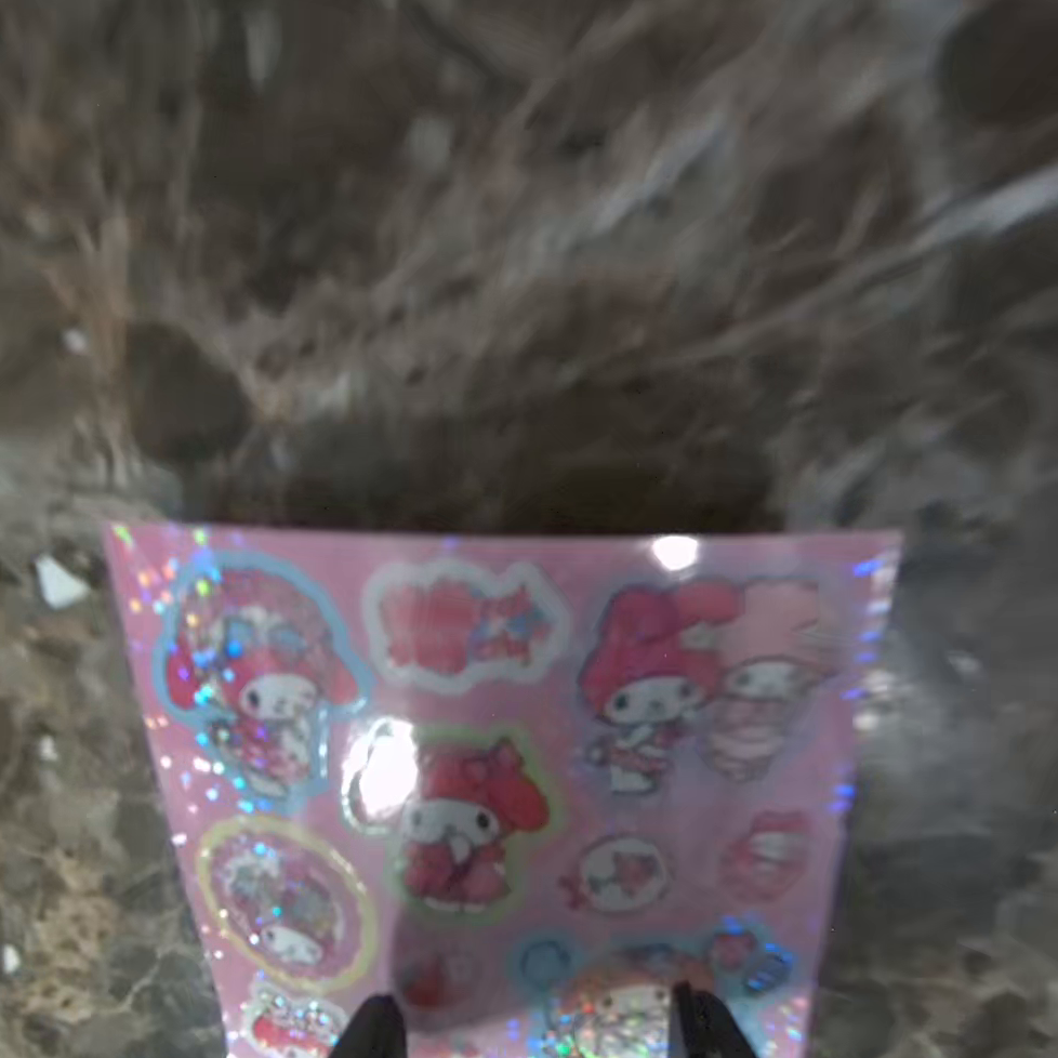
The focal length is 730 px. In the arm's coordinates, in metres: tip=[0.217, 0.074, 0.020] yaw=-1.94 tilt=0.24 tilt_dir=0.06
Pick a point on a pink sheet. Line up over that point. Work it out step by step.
Pink sheet: at (516, 726)
Going straight down, the gripper lands at: (539, 986)
Offset right in the picture ≈ -0.002 m
Offset up in the picture ≈ 0.037 m
Picture right, in the arm's axes = (cos(yaw), sin(yaw)) = (cos(-1.94), sin(-1.94)) = (-0.361, -0.933)
Picture up, in the arm's axes = (-sin(yaw), cos(yaw)) = (0.933, -0.361)
Move = offset right × picture right + offset up × picture up = -0.002 × (-0.361, -0.933) + 0.037 × (0.933, -0.361) = (0.035, -0.011) m
New position = tip + move = (0.217, 0.074) + (0.035, -0.011) = (0.252, 0.063) m
Distance to move = √(0.035² + (-0.011)²) = 0.037 m
Lined up before moving (within 0.02 m)? 0.037 ≥ 0.02, so no
